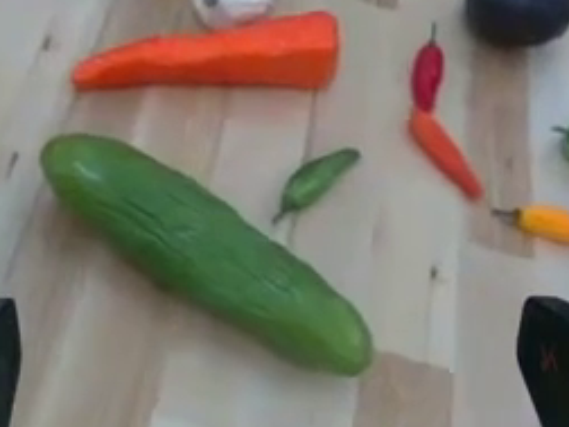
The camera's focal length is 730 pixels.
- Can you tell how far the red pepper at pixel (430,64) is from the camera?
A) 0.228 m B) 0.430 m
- B) 0.430 m
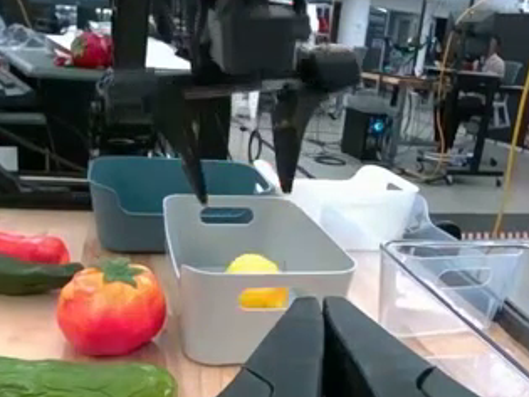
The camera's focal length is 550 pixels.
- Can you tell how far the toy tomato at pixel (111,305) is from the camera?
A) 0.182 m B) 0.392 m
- B) 0.392 m
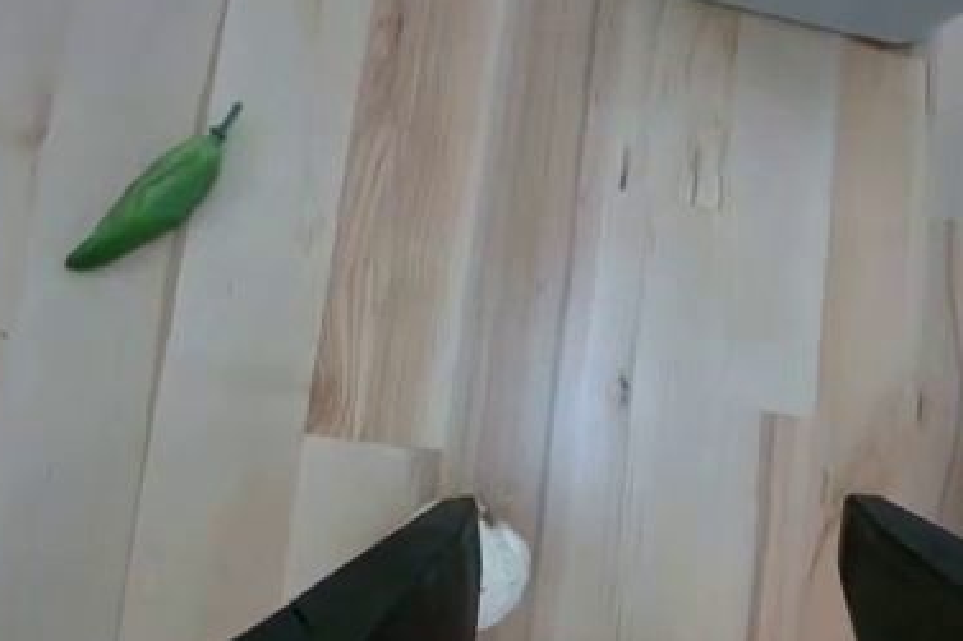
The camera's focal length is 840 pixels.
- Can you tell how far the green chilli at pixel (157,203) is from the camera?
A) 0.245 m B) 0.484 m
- A) 0.245 m
